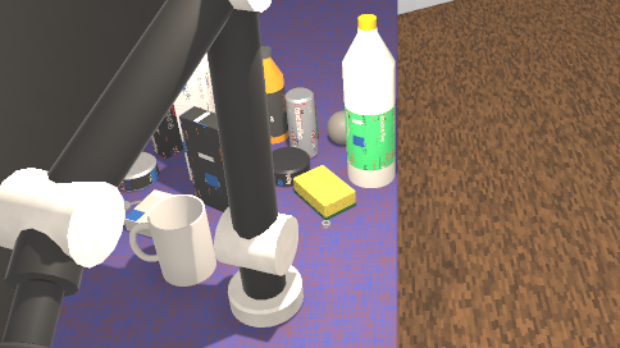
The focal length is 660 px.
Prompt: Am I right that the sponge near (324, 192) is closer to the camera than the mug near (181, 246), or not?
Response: no

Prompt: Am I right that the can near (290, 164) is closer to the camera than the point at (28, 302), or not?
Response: no

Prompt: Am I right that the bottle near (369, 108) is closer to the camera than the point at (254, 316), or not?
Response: no

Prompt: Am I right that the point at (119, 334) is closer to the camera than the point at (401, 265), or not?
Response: yes

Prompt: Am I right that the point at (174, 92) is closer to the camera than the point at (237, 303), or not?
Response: yes

